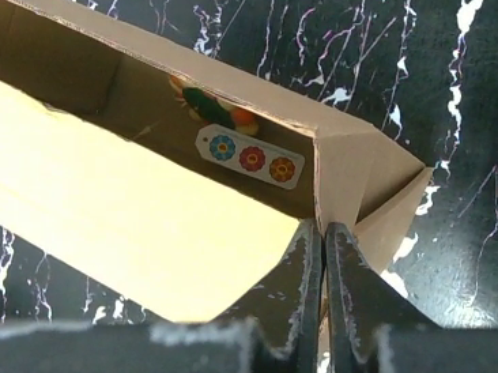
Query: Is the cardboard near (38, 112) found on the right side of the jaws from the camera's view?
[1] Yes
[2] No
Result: [2] No
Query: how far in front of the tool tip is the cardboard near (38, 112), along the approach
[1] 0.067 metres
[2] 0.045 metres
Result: [1] 0.067 metres
